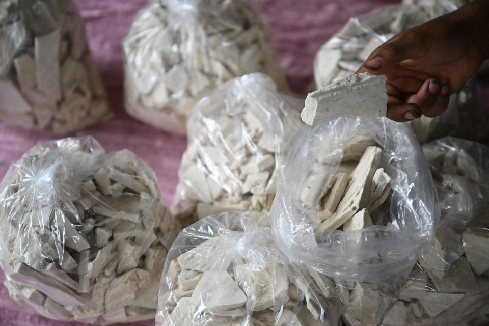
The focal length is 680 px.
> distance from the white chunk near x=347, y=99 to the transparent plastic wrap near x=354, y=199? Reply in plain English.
The 3D distance between the white chunk near x=347, y=99 and the transparent plastic wrap near x=354, y=199 comes to 0.103 metres.
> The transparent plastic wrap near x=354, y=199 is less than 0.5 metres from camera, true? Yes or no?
no
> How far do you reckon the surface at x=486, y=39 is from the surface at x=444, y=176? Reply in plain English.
A string stretched from the surface at x=486, y=39 to the surface at x=444, y=176 would measure 0.162 metres.
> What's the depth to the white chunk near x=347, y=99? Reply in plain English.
The z-distance from the camera to the white chunk near x=347, y=99 is 0.661 metres.
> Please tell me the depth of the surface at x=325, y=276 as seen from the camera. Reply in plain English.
From where the picture was taken, the surface at x=325, y=276 is about 0.686 metres away.
